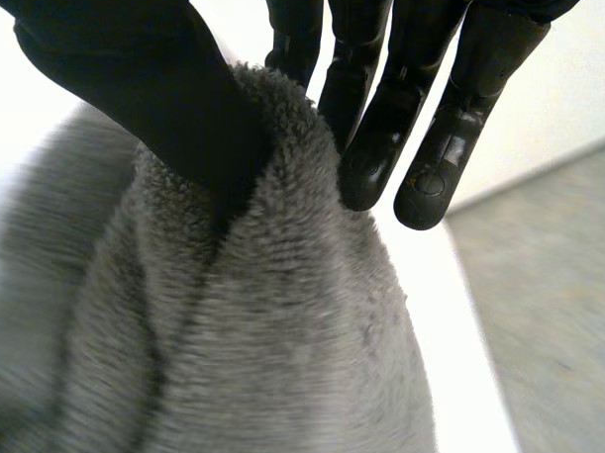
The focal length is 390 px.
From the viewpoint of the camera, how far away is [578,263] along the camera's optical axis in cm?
64.6

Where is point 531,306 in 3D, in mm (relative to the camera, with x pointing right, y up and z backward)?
(387, -135, -659)

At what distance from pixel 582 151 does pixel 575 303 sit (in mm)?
300

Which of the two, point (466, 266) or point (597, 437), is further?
point (466, 266)

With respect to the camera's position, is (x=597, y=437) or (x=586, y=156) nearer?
(x=597, y=437)

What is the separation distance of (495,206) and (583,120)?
215mm

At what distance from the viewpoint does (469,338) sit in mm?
605

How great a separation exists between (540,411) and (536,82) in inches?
20.05

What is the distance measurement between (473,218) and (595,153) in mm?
243

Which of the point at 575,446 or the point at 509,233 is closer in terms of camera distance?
the point at 575,446

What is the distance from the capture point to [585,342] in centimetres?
58.4

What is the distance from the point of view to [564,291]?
637mm

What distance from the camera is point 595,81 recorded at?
2.037ft

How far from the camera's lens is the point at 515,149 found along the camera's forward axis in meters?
0.721

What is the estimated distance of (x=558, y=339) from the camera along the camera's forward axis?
608mm

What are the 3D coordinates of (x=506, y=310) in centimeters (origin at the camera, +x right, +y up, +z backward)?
(35.6, -14.6, -68.1)

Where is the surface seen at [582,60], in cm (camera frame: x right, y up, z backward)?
(43.4, 25.7, -59.5)

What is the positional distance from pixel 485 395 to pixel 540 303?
206 mm

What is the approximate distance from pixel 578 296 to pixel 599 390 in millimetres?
142

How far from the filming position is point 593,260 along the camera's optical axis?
0.633m

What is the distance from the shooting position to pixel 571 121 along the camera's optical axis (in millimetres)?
674
